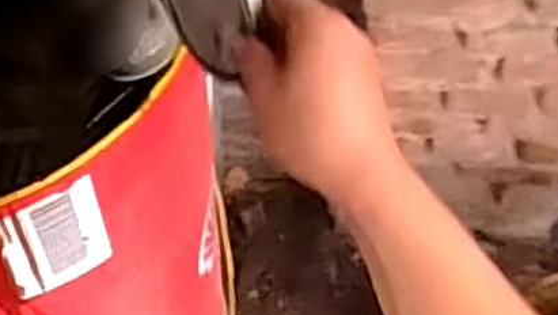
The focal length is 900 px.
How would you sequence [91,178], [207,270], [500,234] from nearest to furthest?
1. [91,178]
2. [207,270]
3. [500,234]

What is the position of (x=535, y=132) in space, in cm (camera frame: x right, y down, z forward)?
(37.0, -3.8, 135.8)

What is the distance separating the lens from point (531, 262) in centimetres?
161.5

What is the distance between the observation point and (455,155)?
4.620 ft

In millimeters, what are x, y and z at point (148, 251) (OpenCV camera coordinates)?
(-141, 102, 975)

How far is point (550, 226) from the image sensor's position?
5.193 feet

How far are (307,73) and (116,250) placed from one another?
1.736 ft

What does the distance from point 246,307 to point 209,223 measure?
1.547 ft

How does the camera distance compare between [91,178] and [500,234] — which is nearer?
[91,178]

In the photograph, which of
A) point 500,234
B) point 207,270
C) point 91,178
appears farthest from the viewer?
point 500,234

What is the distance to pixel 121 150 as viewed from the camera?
819 millimetres

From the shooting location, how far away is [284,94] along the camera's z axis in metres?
0.433

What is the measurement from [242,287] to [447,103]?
0.530 m

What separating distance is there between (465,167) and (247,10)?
1.017 meters

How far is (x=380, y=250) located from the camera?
399 mm

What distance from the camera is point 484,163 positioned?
143.0cm

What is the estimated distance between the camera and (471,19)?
116.4 cm

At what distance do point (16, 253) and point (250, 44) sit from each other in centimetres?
44.7

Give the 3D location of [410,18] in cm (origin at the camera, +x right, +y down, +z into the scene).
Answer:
(16.7, -17.8, 116.2)

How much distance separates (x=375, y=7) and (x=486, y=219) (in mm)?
562

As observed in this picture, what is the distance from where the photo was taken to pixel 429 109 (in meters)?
1.304

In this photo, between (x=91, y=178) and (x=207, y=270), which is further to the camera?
(x=207, y=270)
